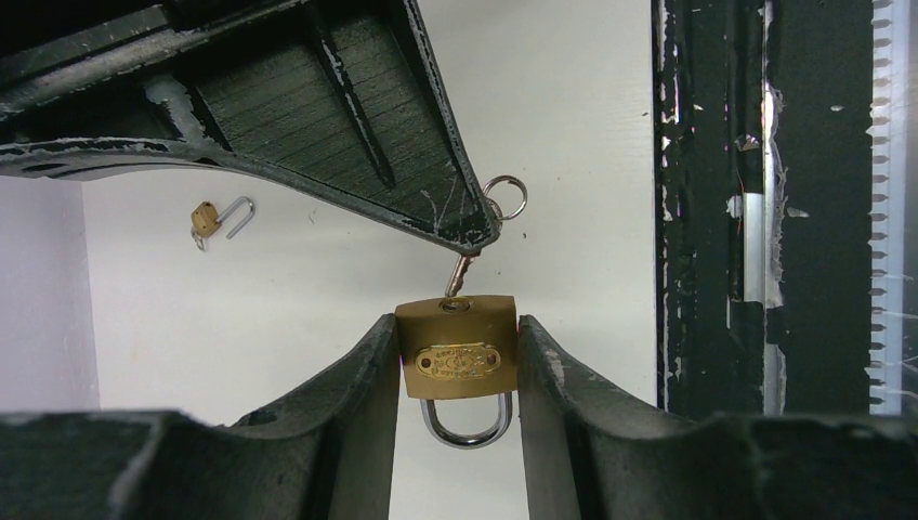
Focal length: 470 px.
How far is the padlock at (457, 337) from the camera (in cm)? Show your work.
True size ≈ 3.2 cm
Edge pixels: (454, 296), (462, 398)
Size in pixels = √((462 - 454)² + (398 - 296)²) = 102 px
Distance from the camera = focal length · true size / size in pixels = 470 · 3.2 / 102 = 14.7 cm
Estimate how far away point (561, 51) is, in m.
0.340
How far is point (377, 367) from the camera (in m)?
0.100
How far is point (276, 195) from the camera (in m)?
0.467
